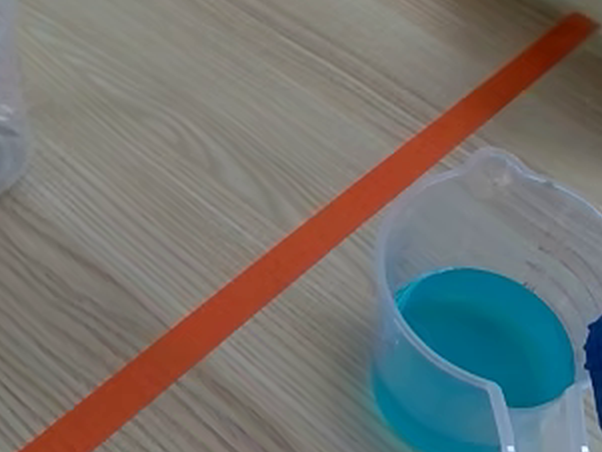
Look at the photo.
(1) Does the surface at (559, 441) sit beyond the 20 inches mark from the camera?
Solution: no
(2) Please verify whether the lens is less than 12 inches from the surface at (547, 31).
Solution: no
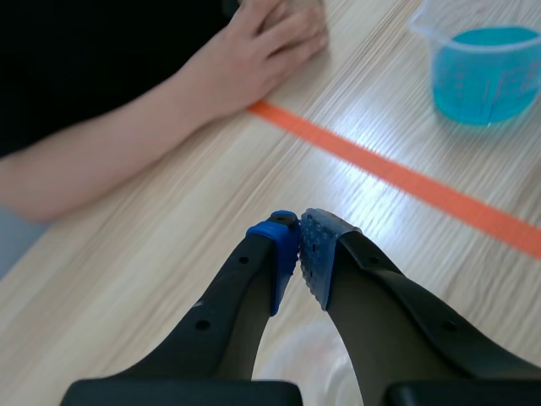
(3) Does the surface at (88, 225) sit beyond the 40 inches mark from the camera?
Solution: no
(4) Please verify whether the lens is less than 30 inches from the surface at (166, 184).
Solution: yes
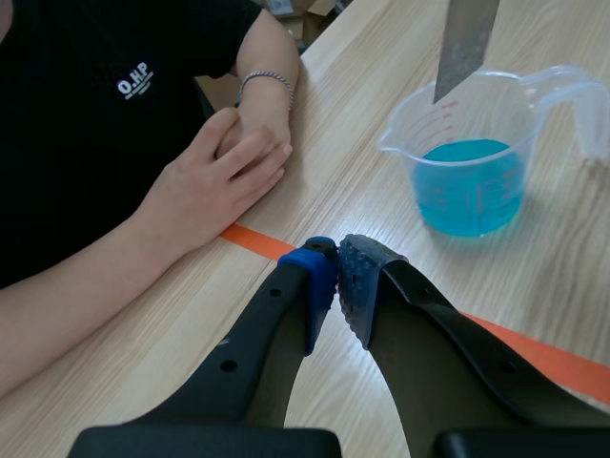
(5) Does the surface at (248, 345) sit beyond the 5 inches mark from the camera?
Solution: no
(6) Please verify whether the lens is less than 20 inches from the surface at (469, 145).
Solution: yes
